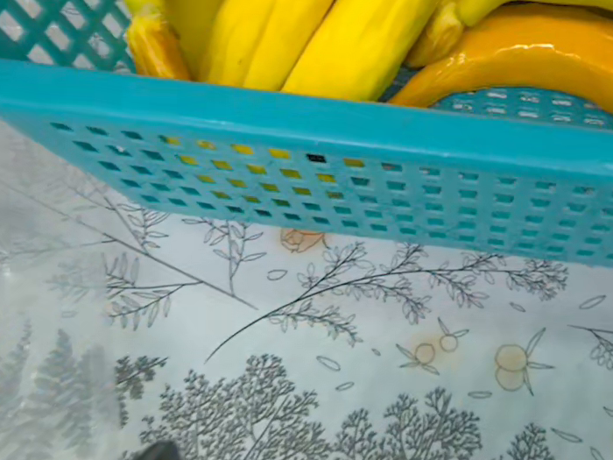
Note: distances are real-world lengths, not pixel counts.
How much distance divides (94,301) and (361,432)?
10.7 cm

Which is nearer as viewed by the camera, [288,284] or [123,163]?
[123,163]

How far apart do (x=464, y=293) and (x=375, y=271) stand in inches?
1.36

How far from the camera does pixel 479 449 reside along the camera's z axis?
0.190m

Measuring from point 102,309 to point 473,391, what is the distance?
0.439ft

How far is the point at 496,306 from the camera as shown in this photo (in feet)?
0.691

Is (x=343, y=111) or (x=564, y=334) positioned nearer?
(x=343, y=111)

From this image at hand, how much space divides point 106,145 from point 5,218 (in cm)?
9.5

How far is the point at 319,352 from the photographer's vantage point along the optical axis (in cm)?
21.7

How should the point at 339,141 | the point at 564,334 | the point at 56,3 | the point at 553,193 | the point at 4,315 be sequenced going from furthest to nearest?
the point at 4,315, the point at 56,3, the point at 564,334, the point at 553,193, the point at 339,141

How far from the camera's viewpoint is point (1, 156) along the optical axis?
0.287 metres

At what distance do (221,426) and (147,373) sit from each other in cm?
3.2

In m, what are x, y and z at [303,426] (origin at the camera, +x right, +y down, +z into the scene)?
(0.002, 0.057, 0.206)

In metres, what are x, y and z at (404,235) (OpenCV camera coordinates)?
(0.037, 0.002, 0.217)

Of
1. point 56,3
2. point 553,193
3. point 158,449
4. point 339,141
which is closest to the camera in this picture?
point 158,449

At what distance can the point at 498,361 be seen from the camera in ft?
0.660

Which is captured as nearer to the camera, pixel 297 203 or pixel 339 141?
pixel 339 141

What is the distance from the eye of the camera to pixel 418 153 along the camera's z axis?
126 millimetres

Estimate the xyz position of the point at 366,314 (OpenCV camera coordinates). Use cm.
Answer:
(2.4, 2.8, 22.0)

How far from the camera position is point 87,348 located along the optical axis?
235 mm

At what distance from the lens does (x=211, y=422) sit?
21.3cm

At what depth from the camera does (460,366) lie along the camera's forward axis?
0.204m

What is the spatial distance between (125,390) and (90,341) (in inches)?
0.90
